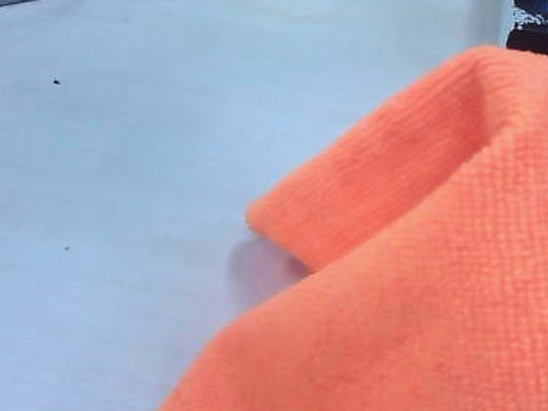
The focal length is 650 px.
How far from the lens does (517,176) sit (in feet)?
0.418

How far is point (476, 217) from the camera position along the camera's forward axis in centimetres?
13.0

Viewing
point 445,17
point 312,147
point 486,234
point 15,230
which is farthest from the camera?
point 445,17

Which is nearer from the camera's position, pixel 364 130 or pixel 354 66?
pixel 364 130

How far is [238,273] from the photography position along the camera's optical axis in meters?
0.259

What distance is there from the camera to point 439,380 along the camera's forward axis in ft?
0.448

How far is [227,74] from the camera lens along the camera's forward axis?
0.362 meters

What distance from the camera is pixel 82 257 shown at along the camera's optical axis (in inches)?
10.48

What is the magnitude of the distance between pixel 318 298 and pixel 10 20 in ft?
1.036

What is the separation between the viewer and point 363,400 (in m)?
0.158

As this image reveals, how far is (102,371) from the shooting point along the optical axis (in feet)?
0.754

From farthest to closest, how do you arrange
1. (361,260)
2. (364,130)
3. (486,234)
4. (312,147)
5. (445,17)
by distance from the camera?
(445,17) → (312,147) → (364,130) → (361,260) → (486,234)

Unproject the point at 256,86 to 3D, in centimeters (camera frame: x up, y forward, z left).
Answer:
(6.4, 35.2, 0.9)

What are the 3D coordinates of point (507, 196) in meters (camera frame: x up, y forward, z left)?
(0.002, 0.128, -0.047)

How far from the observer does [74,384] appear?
0.743 ft

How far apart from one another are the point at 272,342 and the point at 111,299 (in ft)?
0.296

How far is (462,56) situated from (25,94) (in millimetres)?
257

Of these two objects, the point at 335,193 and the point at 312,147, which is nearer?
the point at 335,193

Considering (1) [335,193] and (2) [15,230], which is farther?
(2) [15,230]

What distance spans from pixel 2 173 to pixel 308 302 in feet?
0.618

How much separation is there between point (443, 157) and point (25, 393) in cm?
15.5

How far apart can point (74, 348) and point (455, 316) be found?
150 mm

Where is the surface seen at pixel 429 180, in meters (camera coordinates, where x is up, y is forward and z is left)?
(0.007, 0.178, -0.043)
